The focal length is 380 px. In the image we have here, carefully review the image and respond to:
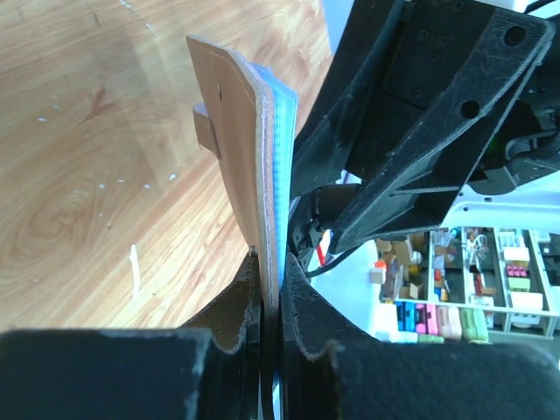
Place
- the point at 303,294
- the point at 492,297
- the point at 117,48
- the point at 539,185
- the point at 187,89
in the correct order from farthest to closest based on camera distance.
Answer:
the point at 492,297 > the point at 539,185 > the point at 187,89 > the point at 117,48 > the point at 303,294

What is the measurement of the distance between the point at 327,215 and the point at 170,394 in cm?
47.2

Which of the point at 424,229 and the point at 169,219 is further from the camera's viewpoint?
the point at 169,219

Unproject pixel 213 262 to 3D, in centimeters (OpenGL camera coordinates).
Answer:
(-5.5, -4.3, -30.8)

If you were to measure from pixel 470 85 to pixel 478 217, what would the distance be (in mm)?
321

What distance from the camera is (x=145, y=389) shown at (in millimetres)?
31

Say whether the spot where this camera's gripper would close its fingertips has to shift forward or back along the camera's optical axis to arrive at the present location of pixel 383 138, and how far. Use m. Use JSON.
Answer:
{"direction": "forward", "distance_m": 0.057}

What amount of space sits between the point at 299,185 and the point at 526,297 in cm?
510.9

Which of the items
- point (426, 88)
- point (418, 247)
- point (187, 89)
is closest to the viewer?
point (426, 88)

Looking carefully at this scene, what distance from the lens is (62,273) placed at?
0.609 feet

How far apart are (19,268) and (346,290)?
0.603 m

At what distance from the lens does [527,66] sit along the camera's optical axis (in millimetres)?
157

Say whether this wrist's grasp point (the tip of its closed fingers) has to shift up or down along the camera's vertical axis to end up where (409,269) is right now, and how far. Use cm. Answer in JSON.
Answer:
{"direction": "down", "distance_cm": 76.5}

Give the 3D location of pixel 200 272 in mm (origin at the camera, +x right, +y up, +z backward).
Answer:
(-61, -49, -293)

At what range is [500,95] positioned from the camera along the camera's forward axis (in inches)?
6.11

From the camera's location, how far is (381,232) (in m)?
0.176

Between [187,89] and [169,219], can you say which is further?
[187,89]

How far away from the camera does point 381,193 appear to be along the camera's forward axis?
154 millimetres

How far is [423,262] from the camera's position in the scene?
5036mm

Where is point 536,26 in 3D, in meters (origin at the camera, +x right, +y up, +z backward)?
(0.101, 0.072, -0.148)

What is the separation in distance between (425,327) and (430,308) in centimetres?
24.6

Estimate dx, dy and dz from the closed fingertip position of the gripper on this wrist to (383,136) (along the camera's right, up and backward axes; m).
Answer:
(0.059, 0.059, -0.056)

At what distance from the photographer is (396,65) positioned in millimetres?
190

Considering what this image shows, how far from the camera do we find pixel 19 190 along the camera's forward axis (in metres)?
0.167

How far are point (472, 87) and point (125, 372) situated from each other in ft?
0.555

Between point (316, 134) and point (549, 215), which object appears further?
point (549, 215)

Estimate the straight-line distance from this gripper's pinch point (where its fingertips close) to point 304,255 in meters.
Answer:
0.326
